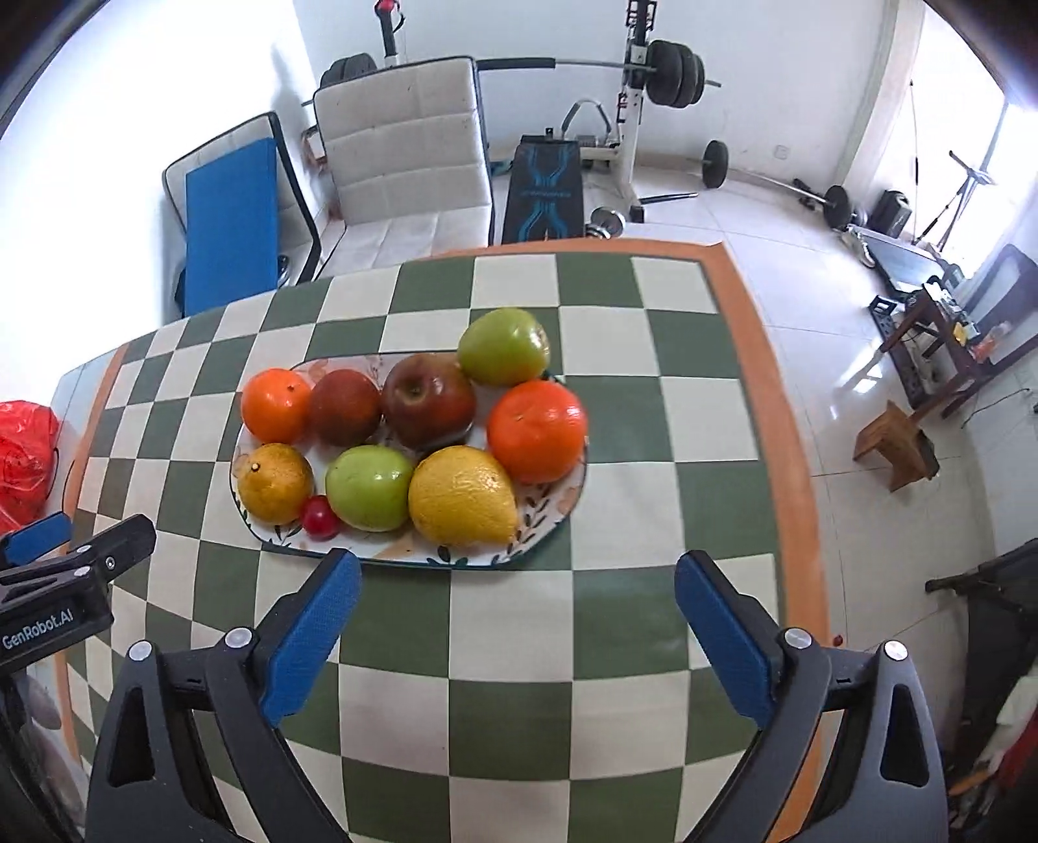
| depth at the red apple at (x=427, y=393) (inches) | 9.4 |
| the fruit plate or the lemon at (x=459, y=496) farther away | fruit plate |
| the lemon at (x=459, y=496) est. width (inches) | 2.3 |
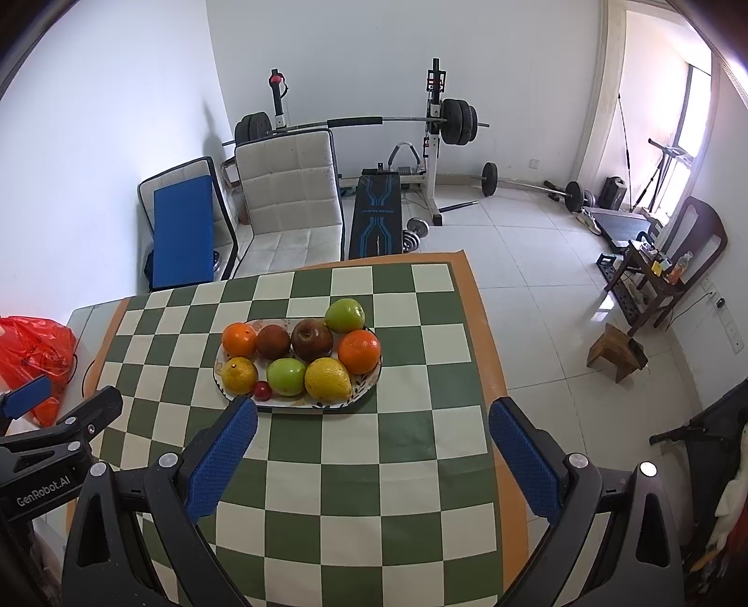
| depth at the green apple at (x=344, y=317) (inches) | 16.7 |
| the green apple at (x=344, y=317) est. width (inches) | 2.4 |
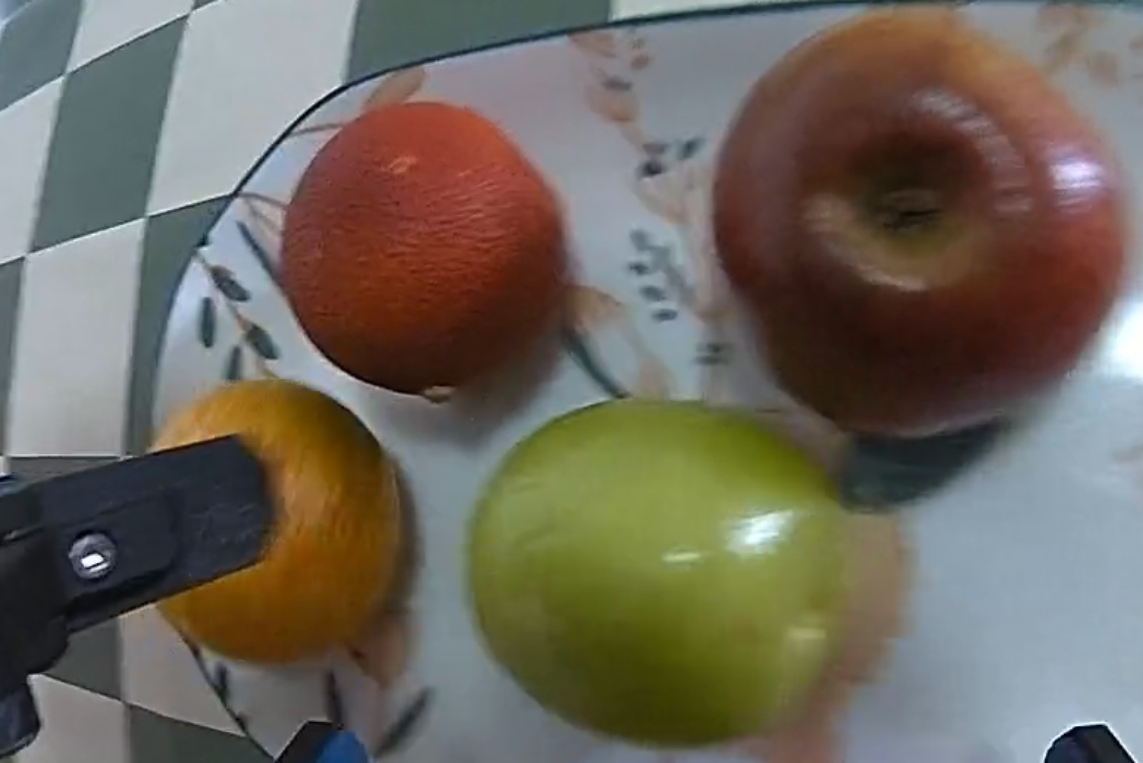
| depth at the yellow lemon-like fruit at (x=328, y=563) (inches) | 6.1 |
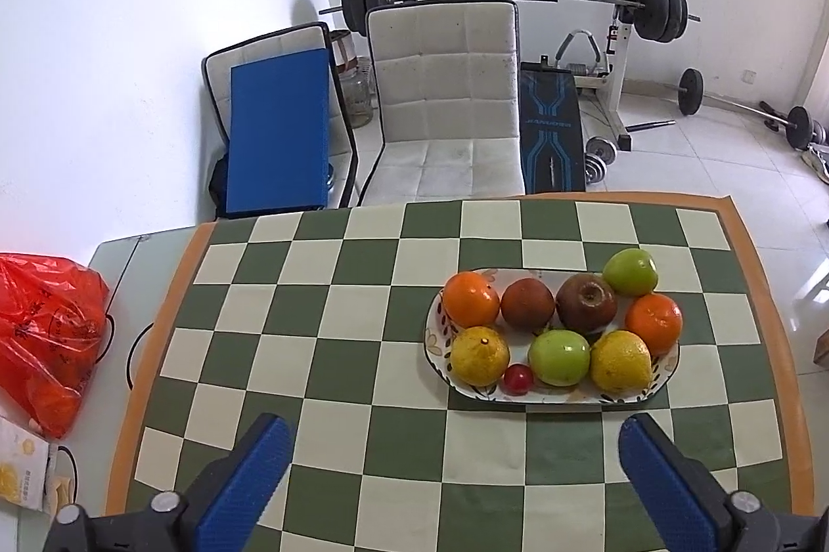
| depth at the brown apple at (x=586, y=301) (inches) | 15.1 |
